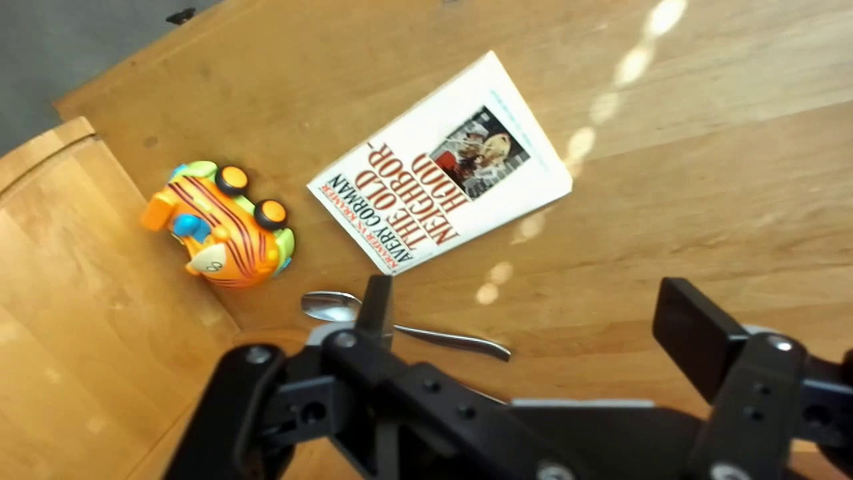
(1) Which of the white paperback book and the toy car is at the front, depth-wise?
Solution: The white paperback book.
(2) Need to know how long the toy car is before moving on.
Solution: 119 millimeters.
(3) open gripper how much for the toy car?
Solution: 80 millimeters.
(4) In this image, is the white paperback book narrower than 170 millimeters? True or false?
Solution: True.
